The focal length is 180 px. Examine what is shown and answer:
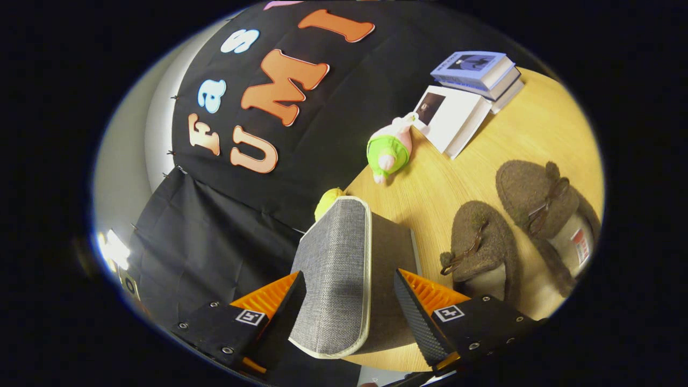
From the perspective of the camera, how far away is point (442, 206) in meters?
0.29

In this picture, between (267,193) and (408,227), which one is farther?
(267,193)

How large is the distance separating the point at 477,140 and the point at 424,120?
18.4 cm

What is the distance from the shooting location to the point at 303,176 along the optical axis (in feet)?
3.06

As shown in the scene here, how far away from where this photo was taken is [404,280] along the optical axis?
12.3cm

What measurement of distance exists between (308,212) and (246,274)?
25.00 inches

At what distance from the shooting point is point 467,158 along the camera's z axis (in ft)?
0.90

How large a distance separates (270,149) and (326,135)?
0.31 m

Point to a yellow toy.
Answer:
(328, 201)

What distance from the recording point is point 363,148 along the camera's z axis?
77.2 cm

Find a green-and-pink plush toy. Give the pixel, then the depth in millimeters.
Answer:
[389, 150], 392 millimeters

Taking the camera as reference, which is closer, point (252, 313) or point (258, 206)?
point (252, 313)

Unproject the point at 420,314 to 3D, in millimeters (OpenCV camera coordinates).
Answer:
(41, 75, 74)

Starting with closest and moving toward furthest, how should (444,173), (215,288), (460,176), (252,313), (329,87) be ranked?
(252,313) < (460,176) < (444,173) < (329,87) < (215,288)

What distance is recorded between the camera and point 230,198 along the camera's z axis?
1.07 metres

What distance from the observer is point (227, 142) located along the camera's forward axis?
2.551ft

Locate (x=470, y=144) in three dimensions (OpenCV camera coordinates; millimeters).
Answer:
(244, -130, 276)

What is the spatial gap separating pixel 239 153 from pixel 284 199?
1.427ft

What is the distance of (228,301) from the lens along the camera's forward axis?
704 mm
